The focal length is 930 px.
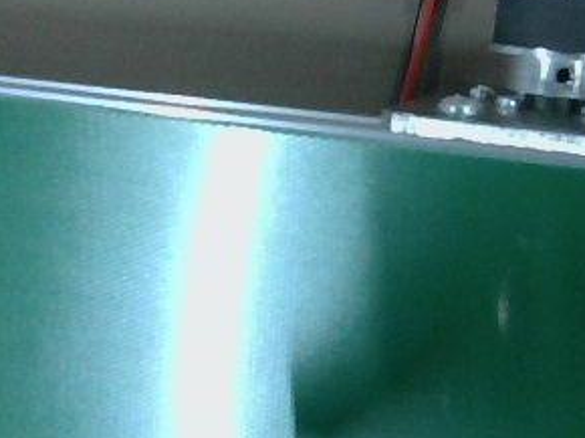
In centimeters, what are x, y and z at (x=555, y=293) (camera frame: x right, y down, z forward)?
(4.3, 1.2, 14.9)

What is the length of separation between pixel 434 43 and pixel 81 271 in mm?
94

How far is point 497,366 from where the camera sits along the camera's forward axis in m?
0.155

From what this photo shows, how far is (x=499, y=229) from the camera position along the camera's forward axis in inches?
5.89

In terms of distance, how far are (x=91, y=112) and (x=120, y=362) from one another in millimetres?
47

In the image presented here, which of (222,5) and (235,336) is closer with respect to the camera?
(235,336)

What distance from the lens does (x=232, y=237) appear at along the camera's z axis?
0.548 ft

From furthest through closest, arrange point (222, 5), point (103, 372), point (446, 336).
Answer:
point (222, 5)
point (103, 372)
point (446, 336)

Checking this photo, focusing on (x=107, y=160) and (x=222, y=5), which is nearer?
(x=107, y=160)

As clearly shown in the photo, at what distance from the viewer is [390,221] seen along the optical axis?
156mm

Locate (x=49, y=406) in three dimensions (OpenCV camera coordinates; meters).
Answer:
(-0.047, 0.037, 0.188)

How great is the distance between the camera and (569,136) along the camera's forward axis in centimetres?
14.4

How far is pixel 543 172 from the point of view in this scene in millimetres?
144

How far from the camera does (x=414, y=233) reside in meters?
0.155

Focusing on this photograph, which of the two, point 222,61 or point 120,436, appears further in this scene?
point 222,61

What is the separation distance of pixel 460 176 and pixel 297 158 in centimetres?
2.9

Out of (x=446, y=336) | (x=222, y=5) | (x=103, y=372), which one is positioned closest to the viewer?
(x=446, y=336)

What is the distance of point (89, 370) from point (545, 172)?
9.5cm

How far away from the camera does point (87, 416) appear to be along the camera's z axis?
18.5 cm

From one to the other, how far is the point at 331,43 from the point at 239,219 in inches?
2.86

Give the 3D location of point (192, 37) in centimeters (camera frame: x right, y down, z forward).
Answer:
(-2.5, -4.6, 23.5)

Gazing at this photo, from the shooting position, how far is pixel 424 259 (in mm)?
155

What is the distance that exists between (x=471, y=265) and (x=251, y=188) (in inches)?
1.60
